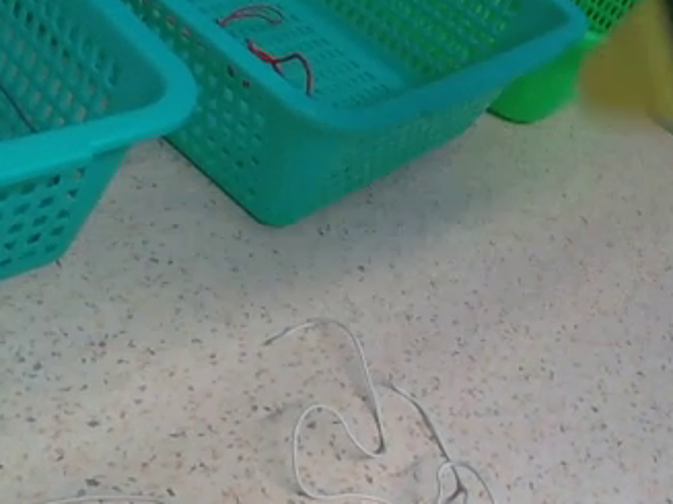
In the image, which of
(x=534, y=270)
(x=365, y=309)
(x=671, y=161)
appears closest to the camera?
(x=365, y=309)

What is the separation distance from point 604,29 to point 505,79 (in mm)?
366

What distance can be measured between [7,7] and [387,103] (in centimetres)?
18.2

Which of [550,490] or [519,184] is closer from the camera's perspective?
[550,490]

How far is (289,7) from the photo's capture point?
60.4cm

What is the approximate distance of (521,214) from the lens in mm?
524

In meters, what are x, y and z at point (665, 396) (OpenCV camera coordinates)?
(0.184, 0.080, 0.440)

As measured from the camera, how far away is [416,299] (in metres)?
0.432

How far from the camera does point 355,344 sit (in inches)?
15.51

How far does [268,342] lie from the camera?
1.237 ft

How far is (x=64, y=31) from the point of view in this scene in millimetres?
353

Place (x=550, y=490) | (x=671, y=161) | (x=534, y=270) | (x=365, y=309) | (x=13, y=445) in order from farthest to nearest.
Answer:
(x=671, y=161)
(x=534, y=270)
(x=365, y=309)
(x=550, y=490)
(x=13, y=445)

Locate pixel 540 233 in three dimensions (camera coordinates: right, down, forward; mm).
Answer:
(131, -12, 514)

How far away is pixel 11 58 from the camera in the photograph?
0.379 m

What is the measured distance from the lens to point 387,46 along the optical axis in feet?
1.901

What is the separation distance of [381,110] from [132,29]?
0.109 m

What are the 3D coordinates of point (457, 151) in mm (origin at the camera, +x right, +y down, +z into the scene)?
(83, -69, 552)

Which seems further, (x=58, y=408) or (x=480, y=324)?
(x=480, y=324)

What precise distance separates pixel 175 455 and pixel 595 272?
301 mm

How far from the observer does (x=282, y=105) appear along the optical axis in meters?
0.338

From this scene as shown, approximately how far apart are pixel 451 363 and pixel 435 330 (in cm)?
2.2

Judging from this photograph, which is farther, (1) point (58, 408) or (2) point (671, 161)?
(2) point (671, 161)

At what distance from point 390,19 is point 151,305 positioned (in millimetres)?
303
